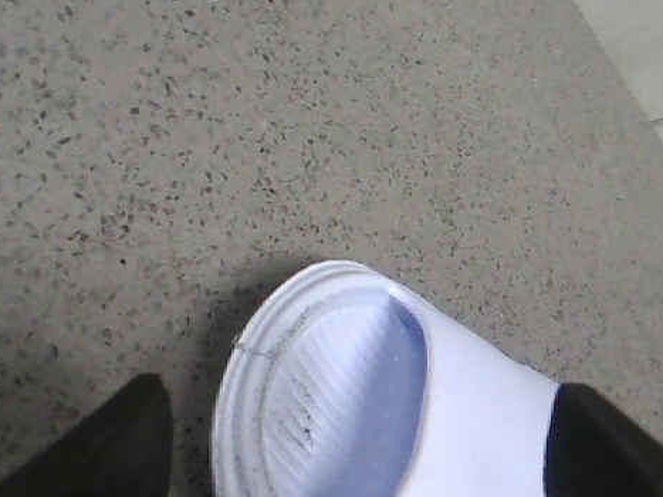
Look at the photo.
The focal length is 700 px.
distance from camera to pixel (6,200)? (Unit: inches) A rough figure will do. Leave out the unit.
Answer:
7
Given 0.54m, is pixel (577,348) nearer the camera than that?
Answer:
yes
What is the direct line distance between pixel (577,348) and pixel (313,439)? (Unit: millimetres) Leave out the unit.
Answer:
196
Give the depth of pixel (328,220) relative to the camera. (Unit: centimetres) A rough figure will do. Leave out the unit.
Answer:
24
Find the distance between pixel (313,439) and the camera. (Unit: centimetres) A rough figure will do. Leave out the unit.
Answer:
19
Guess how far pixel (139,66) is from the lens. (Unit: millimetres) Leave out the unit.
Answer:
203
